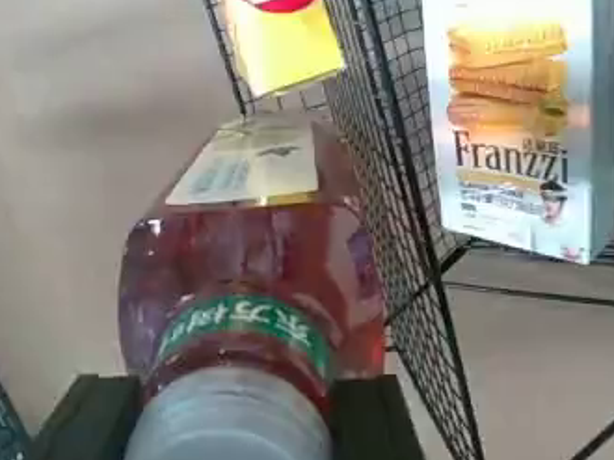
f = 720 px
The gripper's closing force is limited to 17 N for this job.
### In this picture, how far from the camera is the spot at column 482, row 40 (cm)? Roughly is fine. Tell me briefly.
The camera is 39 cm from the spot at column 482, row 40.

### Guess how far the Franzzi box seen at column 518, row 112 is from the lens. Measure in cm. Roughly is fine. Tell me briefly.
The depth is 40 cm.

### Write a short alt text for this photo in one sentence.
A gripper holds a bottle of red liquid beside a black wire rack with packaged goods on it.

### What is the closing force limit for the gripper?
17 N

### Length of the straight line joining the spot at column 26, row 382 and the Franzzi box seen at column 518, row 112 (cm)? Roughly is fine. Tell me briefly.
Looks like 127 cm.

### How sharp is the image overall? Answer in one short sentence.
The image is rather soft and slightly blurry.

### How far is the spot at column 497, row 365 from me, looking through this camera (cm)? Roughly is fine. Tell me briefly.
57 cm, roughly.

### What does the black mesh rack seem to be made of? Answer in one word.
Metal

